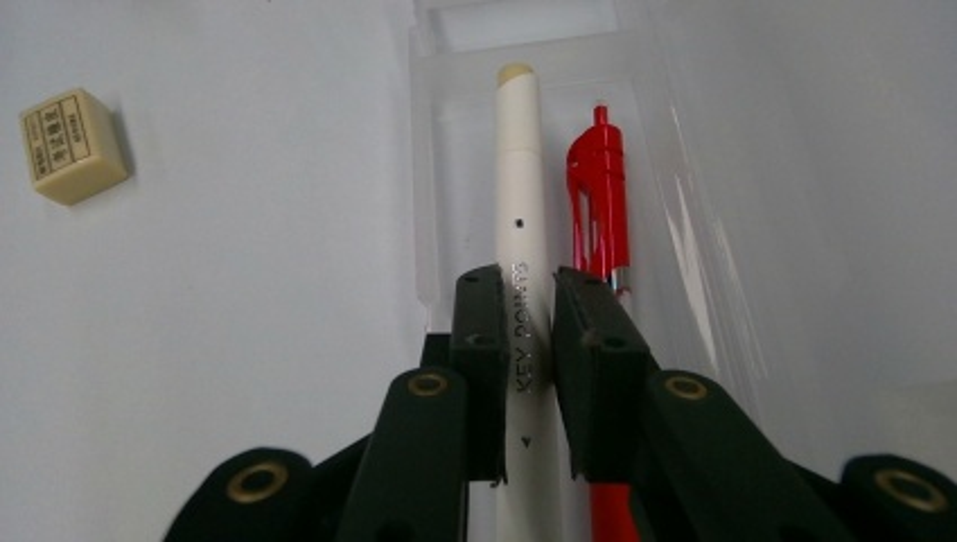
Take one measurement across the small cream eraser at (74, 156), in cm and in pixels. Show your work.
Actual span ≈ 3.4 cm
Edges: (53, 98), (89, 196)
Span in pixels = √((89 - 53)² + (196 - 98)²) = 104 px
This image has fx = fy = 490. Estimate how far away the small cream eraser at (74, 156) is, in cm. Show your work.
Depth = focal length · actual span / span in pixels = 490 · 3.4 / 104 = 16.0 cm
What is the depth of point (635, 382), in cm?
6.9
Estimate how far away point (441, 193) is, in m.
0.15
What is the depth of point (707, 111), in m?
0.15
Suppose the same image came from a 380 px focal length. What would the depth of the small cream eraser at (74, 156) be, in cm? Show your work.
Depth = focal length · actual span / span in pixels = 380 · 3.4 / 104 = 12.4 cm
